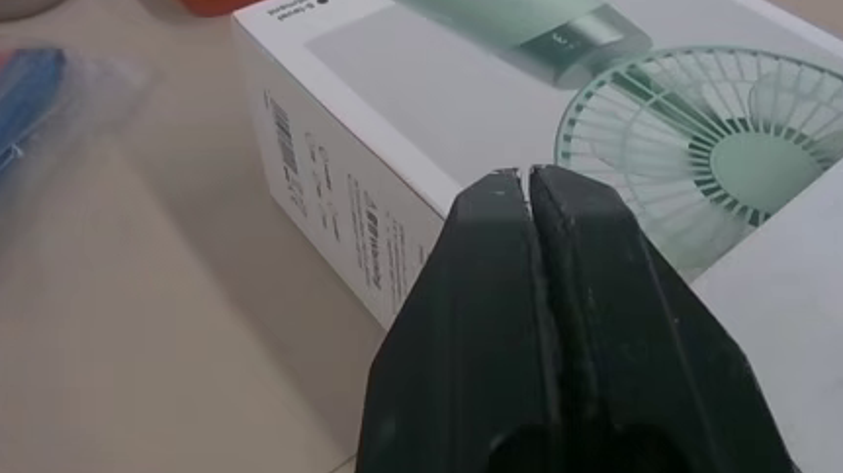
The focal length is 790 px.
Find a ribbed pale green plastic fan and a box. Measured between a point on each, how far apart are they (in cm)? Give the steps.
Ribbed pale green plastic fan: pixel (709, 137), depth: about 21.4 cm
Box: pixel (534, 36), depth: about 24.4 cm
Gap across the image: about 5.6 cm
Depth gap = 24.4 - 21.4 = 3.0 cm
Distance = sqrt(gap across the image^2 + depth gap^2) = sqrt(5.6^2 + 3.0^2) = 6.4 cm
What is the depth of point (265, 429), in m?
0.245
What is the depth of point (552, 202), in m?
0.082
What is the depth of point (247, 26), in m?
0.242
